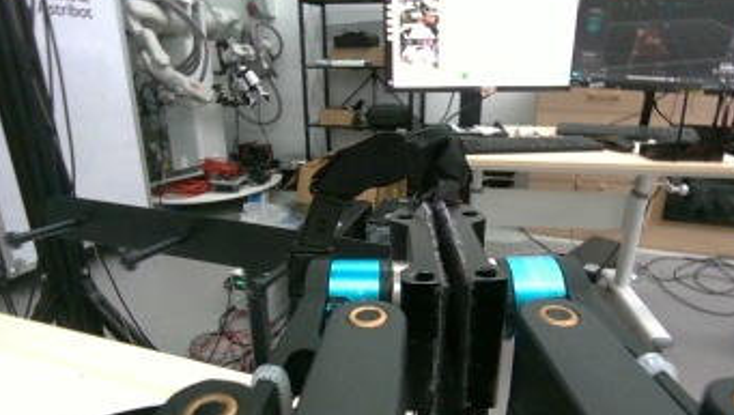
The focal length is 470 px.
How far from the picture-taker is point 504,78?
153.5cm

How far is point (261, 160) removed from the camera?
3.217 metres

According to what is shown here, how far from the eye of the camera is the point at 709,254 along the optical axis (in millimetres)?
2207

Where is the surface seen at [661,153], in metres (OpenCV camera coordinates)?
(0.829, -0.151, 1.284)

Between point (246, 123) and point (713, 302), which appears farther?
point (246, 123)

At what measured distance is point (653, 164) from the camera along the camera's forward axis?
47.50 inches

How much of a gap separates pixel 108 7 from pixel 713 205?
2860mm

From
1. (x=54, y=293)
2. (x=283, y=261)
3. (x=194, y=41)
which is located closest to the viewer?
(x=283, y=261)

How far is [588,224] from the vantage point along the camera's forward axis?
5.694ft

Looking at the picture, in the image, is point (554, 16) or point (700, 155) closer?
point (700, 155)

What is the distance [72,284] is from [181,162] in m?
1.809

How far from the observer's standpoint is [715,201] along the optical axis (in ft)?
7.120

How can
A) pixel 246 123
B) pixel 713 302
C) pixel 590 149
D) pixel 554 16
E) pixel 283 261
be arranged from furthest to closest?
pixel 246 123
pixel 713 302
pixel 554 16
pixel 590 149
pixel 283 261

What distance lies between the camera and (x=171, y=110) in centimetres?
285.0

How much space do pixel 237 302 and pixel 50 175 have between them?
0.817 m

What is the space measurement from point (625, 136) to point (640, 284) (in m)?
0.829

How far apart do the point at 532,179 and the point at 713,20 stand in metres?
0.997

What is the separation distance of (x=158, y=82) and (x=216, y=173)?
57.9cm

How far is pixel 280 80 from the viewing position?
334.4 centimetres

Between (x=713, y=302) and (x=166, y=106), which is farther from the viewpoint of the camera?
(x=166, y=106)

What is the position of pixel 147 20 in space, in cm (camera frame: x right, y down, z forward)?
(-114.0, -97.3, 250.6)

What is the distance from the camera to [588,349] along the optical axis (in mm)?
60

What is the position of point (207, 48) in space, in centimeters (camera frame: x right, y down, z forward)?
(-90.9, -91.0, 274.4)
